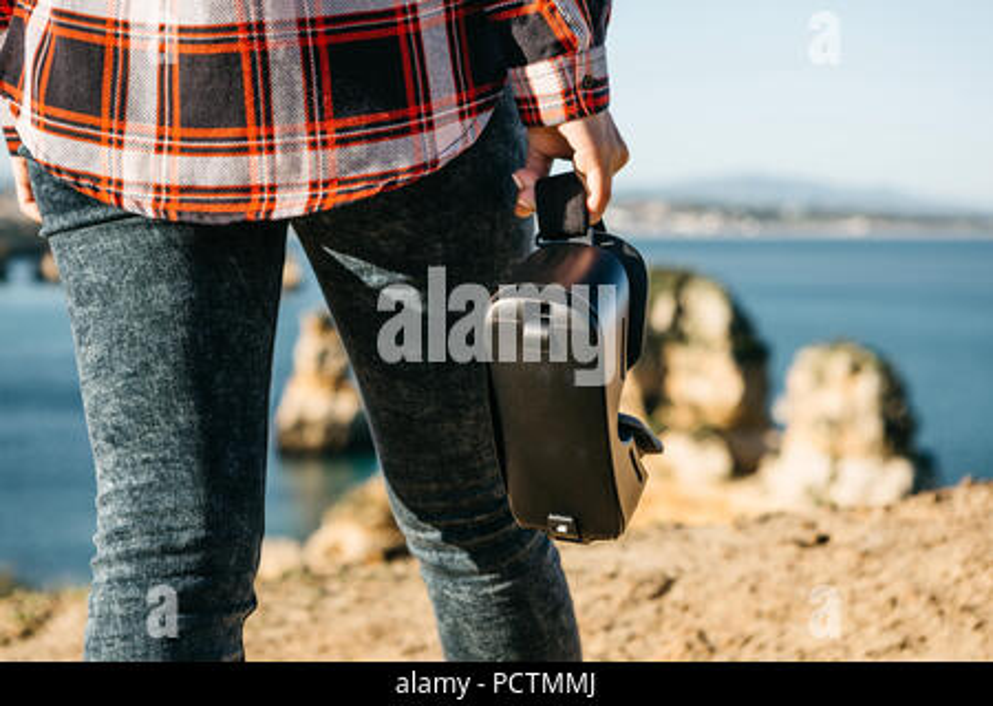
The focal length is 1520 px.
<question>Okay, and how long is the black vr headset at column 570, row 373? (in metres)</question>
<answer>0.256 m.</answer>
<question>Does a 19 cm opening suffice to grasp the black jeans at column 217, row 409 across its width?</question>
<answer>No.</answer>
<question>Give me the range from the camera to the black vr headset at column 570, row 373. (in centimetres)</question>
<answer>103.5 cm.</answer>
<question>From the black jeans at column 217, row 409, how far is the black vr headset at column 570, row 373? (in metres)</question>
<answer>0.240 m.</answer>
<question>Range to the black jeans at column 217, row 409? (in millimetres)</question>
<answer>1017 mm.</answer>
